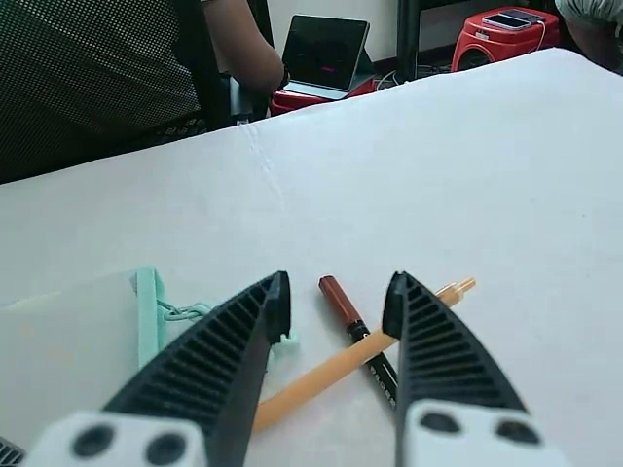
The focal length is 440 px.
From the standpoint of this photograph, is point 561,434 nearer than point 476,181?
Yes

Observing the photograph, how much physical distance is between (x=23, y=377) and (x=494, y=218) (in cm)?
34.1

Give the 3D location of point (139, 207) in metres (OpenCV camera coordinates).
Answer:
(-0.167, -0.024, 0.404)

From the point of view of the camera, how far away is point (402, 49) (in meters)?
1.555

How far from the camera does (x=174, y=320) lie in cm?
28.6

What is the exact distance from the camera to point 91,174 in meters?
0.464

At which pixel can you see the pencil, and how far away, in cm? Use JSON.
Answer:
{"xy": [341, 370], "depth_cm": 22.9}

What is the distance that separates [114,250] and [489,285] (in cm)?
28.7

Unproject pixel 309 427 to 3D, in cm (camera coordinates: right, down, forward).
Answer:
(-0.6, 9.9, 22.4)

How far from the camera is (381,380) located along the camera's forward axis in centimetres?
23.5

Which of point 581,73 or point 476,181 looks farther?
point 581,73

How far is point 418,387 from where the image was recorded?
8.9 centimetres

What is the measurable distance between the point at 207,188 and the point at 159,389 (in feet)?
1.146

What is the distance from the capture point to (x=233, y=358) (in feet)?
0.334

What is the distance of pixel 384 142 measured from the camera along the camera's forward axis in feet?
1.519

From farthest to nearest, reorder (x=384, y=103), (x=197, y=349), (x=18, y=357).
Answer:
(x=384, y=103), (x=18, y=357), (x=197, y=349)

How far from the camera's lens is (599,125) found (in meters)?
0.448

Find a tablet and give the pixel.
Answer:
(326, 53)

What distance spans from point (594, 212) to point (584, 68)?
0.334 m
